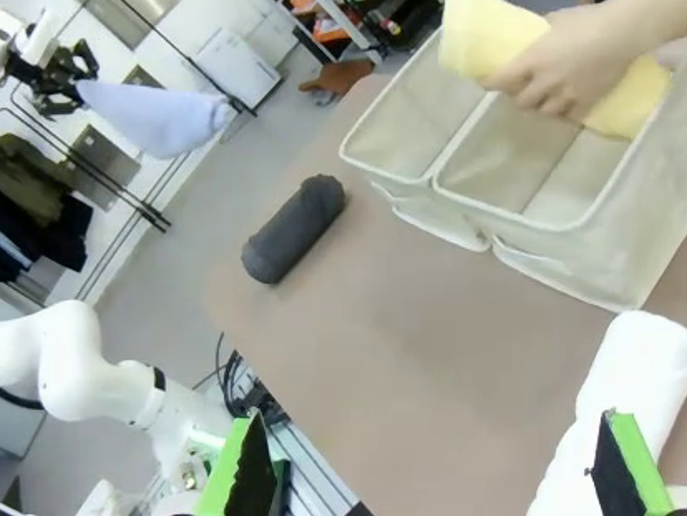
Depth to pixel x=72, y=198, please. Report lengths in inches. 158.9
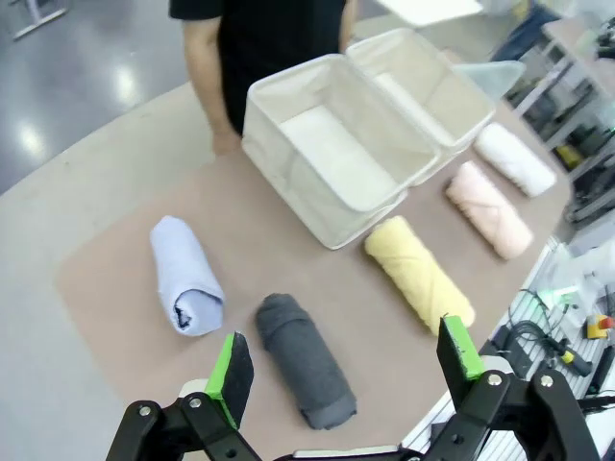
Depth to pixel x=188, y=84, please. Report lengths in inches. 69.4
